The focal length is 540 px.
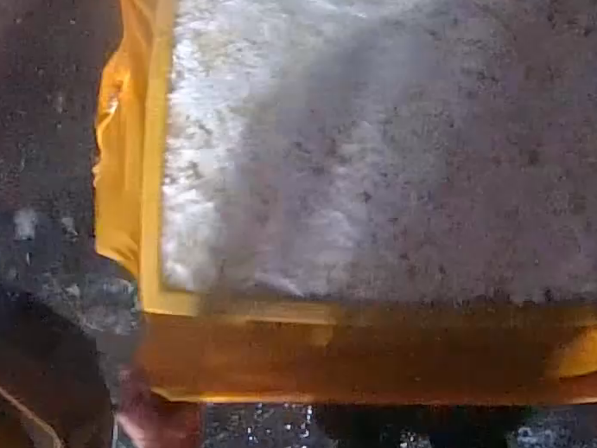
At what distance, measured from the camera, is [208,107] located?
0.54 meters

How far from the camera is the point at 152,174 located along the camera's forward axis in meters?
0.55

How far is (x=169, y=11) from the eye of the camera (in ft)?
1.79

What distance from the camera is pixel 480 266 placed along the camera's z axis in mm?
497

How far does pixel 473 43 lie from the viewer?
49.9cm

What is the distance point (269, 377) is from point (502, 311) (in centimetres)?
26.7

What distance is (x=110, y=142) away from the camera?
2.204 feet

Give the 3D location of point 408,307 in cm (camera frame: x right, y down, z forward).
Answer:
(10.7, 8.2, 51.1)

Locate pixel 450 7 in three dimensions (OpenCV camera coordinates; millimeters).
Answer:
(156, -223, 502)

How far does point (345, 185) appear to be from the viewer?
51.7 cm

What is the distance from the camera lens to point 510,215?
1.619 feet

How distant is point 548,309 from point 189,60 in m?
0.46

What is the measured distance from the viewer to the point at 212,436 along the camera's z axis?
1172mm

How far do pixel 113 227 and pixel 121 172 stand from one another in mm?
73

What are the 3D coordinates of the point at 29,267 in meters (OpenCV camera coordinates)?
(-0.682, 0.112, 1.230)
